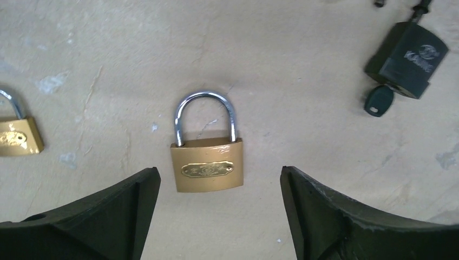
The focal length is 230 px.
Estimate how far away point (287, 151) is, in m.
0.24
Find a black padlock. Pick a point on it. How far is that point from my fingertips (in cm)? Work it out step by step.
Where the fingertips would meet: pixel (220, 171), depth ≈ 14.8 cm
Black padlock: pixel (404, 63), depth ≈ 19.4 cm
Forward = object depth - fingertip depth = 19.4 - 14.8 = 4.6 cm
Right of the fingertips ≈ 15.2 cm
Down from the fingertips ≈ -8.3 cm
Straight-line distance = sqrt(forward^2 + right^2 + down^2) = sqrt(4.6^2 + 15.2^2 + (-8.3)^2) = 17.9 cm
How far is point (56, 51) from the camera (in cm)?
17.7
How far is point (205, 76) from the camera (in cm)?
20.0
